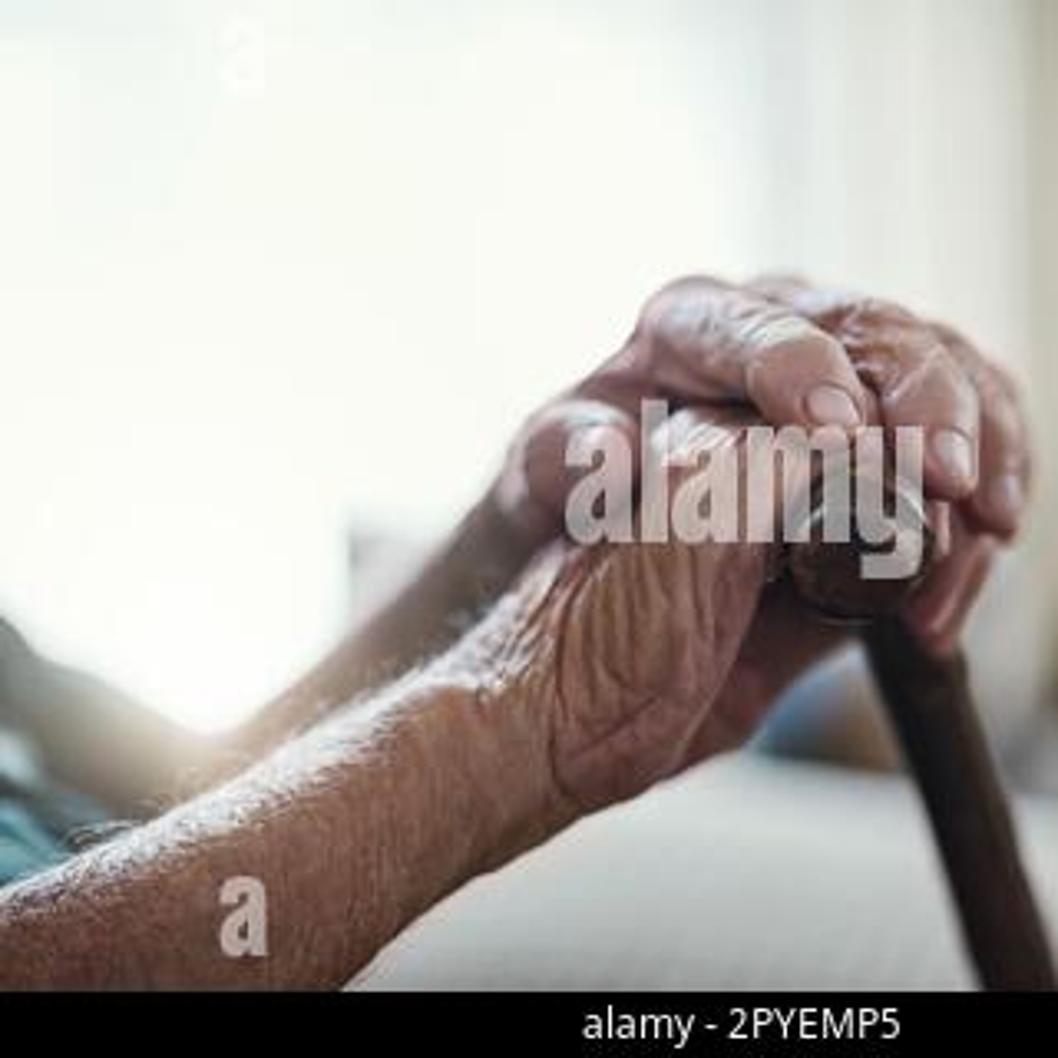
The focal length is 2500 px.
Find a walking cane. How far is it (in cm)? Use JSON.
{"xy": [940, 748], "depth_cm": 97.8}
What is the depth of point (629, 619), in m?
0.85
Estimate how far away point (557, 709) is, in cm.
85.3
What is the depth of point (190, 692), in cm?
91.7
